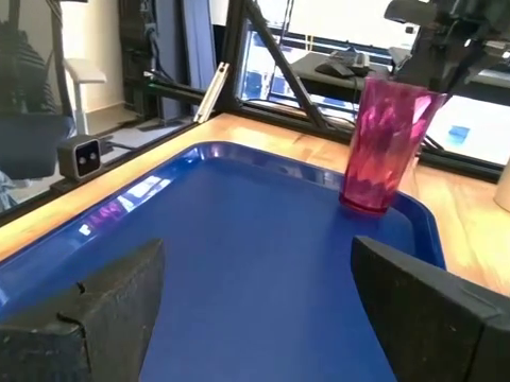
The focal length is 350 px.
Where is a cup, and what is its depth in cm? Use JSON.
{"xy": [398, 105], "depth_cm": 38.9}
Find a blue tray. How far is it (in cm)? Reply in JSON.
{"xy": [261, 322], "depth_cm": 29.3}
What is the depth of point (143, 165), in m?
0.517
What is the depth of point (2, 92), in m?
1.255
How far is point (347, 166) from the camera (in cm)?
46.5
